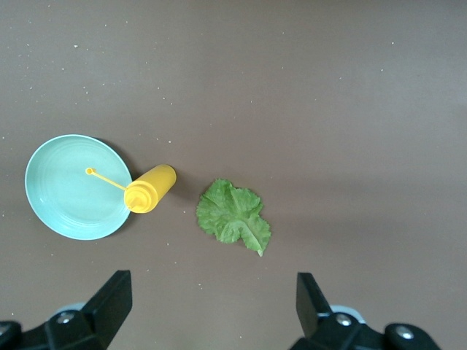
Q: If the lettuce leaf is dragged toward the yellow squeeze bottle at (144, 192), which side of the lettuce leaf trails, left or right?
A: right
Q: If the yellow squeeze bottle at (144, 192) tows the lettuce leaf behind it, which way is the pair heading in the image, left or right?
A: left
